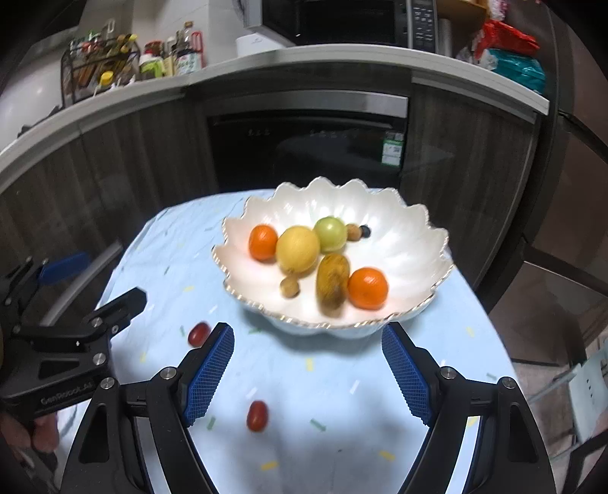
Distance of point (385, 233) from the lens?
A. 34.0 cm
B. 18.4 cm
A
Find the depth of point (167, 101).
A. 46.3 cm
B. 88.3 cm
A
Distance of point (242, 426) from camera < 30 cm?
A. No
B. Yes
B
